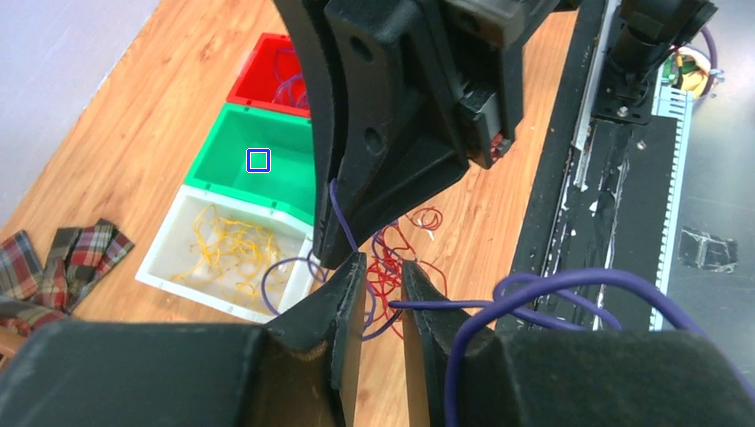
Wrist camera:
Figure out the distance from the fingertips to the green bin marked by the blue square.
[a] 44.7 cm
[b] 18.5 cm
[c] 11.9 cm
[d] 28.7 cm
a
